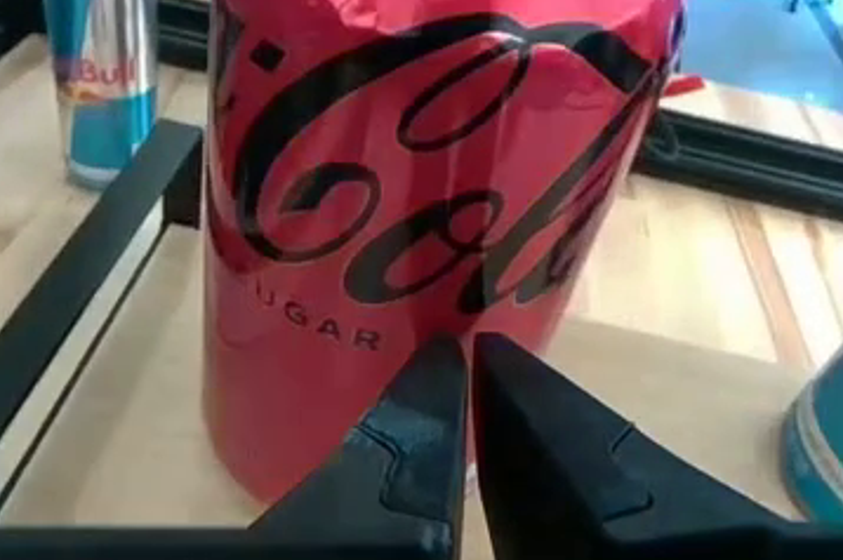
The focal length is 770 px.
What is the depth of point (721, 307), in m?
0.458
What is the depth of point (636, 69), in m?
0.100
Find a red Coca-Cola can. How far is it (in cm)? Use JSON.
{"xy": [439, 177], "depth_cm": 10.0}
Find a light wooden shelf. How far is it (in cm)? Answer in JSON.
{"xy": [133, 460], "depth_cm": 15.6}
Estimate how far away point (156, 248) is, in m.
0.202
